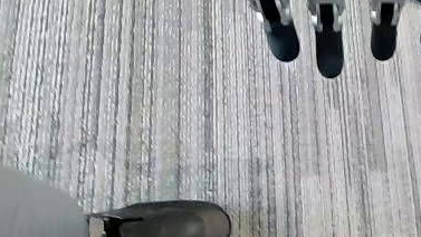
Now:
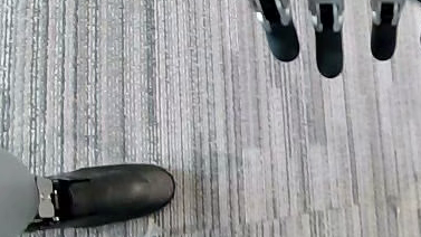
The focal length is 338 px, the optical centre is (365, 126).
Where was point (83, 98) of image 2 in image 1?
[137, 122]
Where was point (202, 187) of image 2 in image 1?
[259, 220]
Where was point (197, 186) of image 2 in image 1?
[253, 219]
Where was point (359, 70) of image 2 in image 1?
[417, 89]
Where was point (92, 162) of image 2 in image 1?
[144, 193]
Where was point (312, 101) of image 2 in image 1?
[371, 122]
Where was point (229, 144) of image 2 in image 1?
[287, 171]
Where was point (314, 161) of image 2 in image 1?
[375, 190]
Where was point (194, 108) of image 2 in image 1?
[252, 132]
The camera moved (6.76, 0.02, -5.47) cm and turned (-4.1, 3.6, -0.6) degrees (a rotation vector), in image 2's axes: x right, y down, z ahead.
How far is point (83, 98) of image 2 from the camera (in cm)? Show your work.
Same point in image 1: (137, 122)
Lens distortion: small
Corrected for the turn = (137, 122) rotated by (4.1, -3.6, 0.6) degrees = (104, 94)
Parallax in x = 104 - 83 = 21 px
Pixels from centre = 104 - 365 = -261 px
Depth = (focal length · move right - pixels from centre · move ahead) / parallax = (338 · 6.76 - (-261) · (-5.47)) / 21 = (2284.88 - 1427.67) / 21 = 857.21 / 21 = 40.8 cm
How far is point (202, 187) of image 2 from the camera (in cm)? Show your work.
Same point in image 1: (259, 220)
Lens distortion: small
Corrected for the turn = (259, 220) rotated by (4.1, -3.6, 0.6) degrees = (236, 195)
Parallax in x = 236 - 202 = 34 px
Pixels from centre = 236 - 365 = -129 px
Depth = (focal length · move right - pixels from centre · move ahead) / parallax = (338 · 6.76 - (-129) · (-5.47)) / 34 = (2284.88 - 705.63) / 34 = 1579.25 / 34 = 46.4 cm
